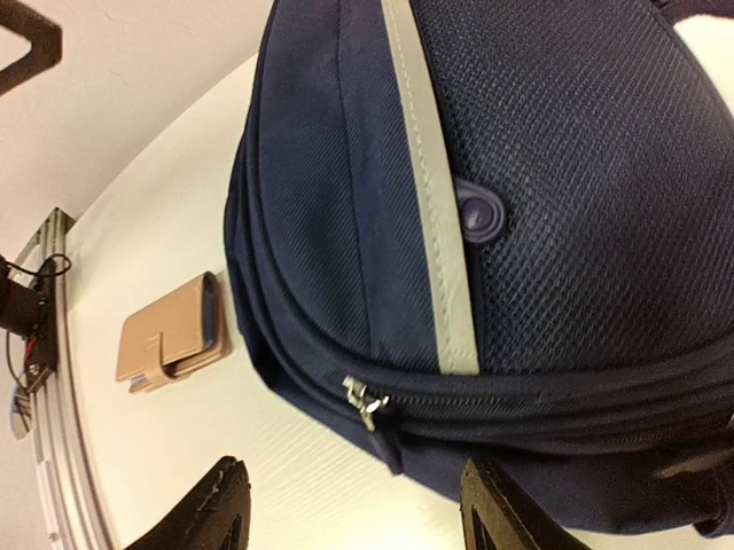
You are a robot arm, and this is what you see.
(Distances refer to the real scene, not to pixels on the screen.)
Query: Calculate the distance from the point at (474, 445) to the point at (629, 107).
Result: 4.2 inches
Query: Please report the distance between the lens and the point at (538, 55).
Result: 3.7 inches
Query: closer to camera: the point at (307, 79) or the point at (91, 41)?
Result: the point at (307, 79)
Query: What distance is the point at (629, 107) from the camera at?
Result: 3.3 inches
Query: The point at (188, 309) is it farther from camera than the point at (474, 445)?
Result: yes
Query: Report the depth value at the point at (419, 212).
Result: 3.8 inches
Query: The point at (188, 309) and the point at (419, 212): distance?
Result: 9.5 inches
